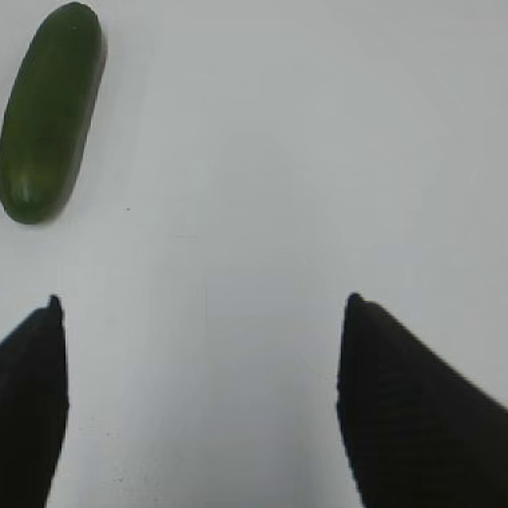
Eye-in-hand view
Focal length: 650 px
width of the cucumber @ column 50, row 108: 5 cm.
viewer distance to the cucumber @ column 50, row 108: 40 cm.
